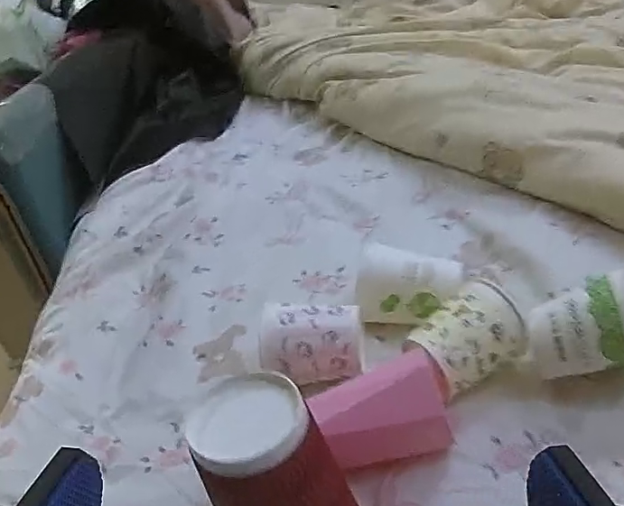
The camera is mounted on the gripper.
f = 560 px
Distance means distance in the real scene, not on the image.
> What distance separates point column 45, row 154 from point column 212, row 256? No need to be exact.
The actual distance between point column 45, row 154 and point column 212, row 256 is close to 29 cm.
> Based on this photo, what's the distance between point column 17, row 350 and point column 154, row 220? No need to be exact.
The distance of point column 17, row 350 from point column 154, row 220 is about 65 cm.
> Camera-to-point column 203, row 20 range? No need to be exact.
Along the camera's viewing axis, point column 203, row 20 is 123 cm out.
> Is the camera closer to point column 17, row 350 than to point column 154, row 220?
No.
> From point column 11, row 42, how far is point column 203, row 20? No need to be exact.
Going straight from point column 11, row 42 to point column 203, row 20 covers 46 cm.
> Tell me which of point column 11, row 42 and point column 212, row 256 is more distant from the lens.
Of point column 11, row 42 and point column 212, row 256, the camera is farther from point column 11, row 42.
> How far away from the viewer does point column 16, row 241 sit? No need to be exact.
Measured from the camera, point column 16, row 241 is 64 cm away.
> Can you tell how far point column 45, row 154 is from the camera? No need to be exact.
Along the camera's viewing axis, point column 45, row 154 is 68 cm out.
